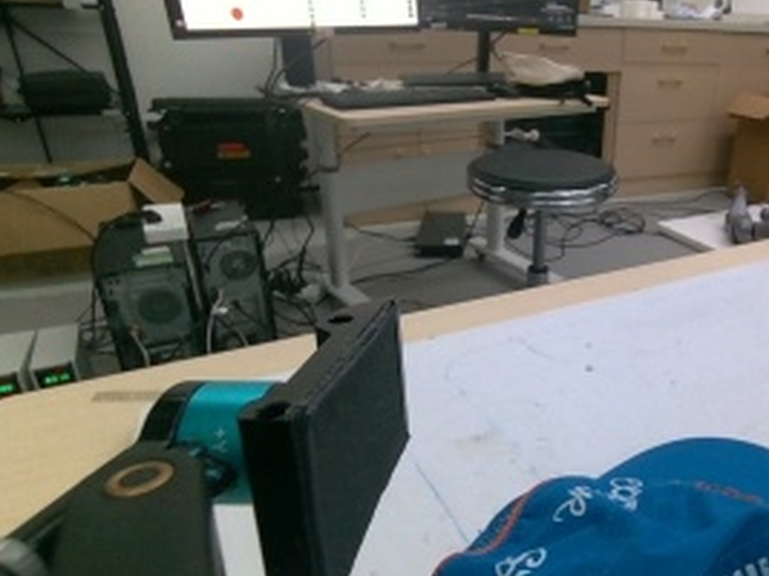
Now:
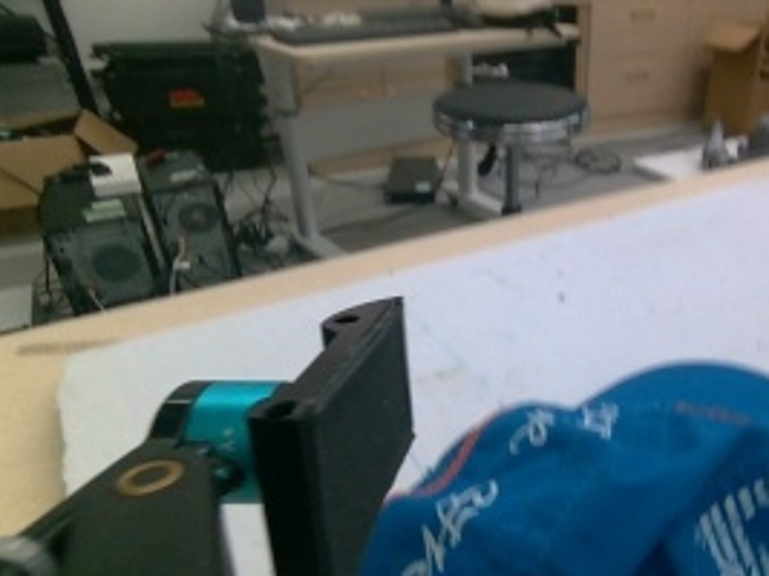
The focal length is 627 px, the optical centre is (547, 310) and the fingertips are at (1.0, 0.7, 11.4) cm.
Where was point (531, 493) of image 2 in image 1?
[574, 559]
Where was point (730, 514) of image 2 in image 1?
out of view
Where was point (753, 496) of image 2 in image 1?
[758, 570]
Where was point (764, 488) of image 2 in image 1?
[768, 563]
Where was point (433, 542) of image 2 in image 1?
out of view
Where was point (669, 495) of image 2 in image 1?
[687, 567]
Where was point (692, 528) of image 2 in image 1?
out of view
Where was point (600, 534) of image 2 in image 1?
out of view
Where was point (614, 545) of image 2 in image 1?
out of view
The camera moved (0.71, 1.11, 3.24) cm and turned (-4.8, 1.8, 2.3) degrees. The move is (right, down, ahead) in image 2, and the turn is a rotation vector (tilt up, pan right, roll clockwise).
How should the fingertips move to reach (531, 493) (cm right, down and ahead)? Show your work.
Same point in image 1: (574, 559)
Lens distortion: small
With the camera's turn undone = (574, 559) rotated by (4.8, -1.8, -2.3) degrees = (562, 499)
Shift in x = 562 - 531 = 31 px
Pixels from centre = 562 - 547 = 15 px
Depth = (focal length * move right - pixels from centre * move ahead) / shift = (627 * 0.71 - 15 * 3.24) / 31 = (445.17 - 48.6) / 31 = 396.57 / 31 = 12.8 cm
Right of the camera = (x - centre x) * depth / focal length = (531 - 547) * 12.8 / 627 = -0.3 cm
Down from the camera = (y - centre y) * depth / focal length = (493 - 310) * 12.8 / 627 = 3.7 cm
From the fingertips = (right, down, depth) - fingertips = (-0.3, 3.7, 12.8) - (1.0, 0.7, 11.4) = (-1.3, 3.0, 1.4) cm
If I closed now, would that point be between the fingertips? no
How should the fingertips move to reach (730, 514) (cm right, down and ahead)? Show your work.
Same point in image 1: out of view, so can't triangulate
Depth: about 13.7 cm
Right of the camera = (x - centre x) * depth / focal length = (730 - 547) * 13.7 / 627 = 4.0 cm
Down from the camera = (y - centre y) * depth / focal length = (514 - 310) * 13.7 / 627 = 4.5 cm
From the fingertips = (right, down, depth) - fingertips = (4.0, 4.5, 13.7) - (1.0, 0.7, 11.4) = (3.0, 3.8, 2.3) cm
If I closed now, would that point be between the fingertips? no
